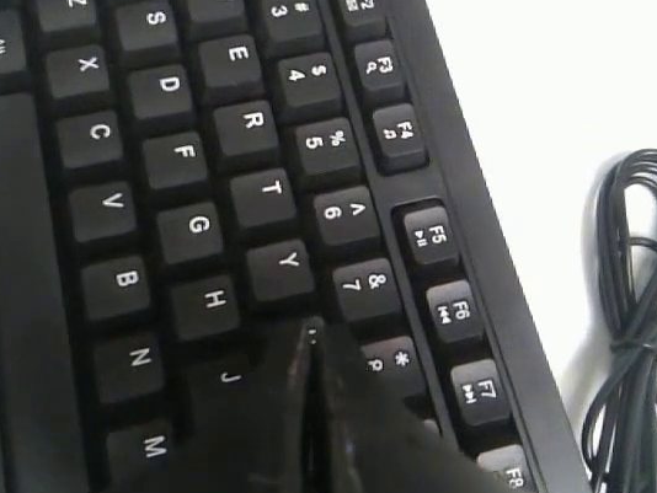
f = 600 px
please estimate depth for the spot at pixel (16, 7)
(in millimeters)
about 153 millimeters
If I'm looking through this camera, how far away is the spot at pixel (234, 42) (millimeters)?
about 155 millimeters
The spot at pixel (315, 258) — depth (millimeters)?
about 146 millimeters
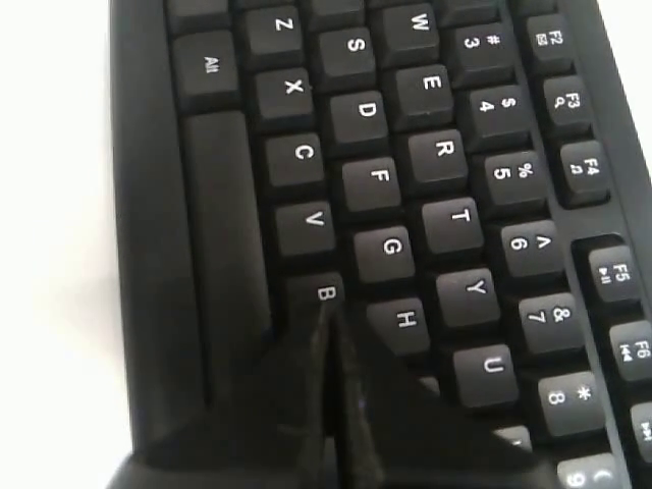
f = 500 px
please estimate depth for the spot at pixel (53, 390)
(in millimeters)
about 134 millimeters
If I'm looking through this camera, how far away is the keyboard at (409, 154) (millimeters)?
about 133 millimeters
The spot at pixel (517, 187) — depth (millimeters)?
about 131 millimeters
